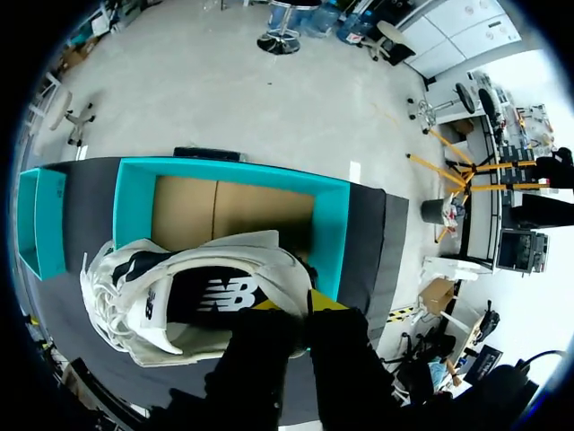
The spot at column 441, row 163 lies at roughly 5.5 ft from the camera.
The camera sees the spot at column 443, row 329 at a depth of 5.7 ft.
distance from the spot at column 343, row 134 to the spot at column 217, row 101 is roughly 3.1 ft
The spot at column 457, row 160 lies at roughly 5.2 ft from the camera.
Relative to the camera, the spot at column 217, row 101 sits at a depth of 3.3 ft.
